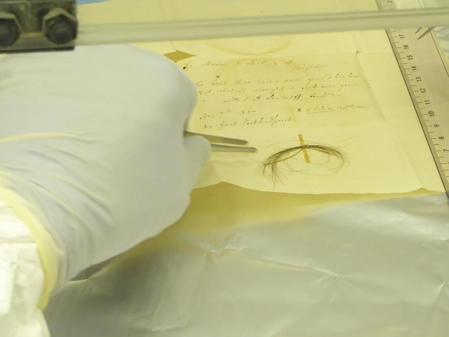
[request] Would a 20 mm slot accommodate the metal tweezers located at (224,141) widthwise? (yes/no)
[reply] yes
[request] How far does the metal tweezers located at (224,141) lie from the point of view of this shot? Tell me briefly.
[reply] The metal tweezers located at (224,141) appears at a camera distance of 421 mm.
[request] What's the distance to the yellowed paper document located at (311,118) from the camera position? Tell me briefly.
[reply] The camera sees the yellowed paper document located at (311,118) at a depth of 434 mm.
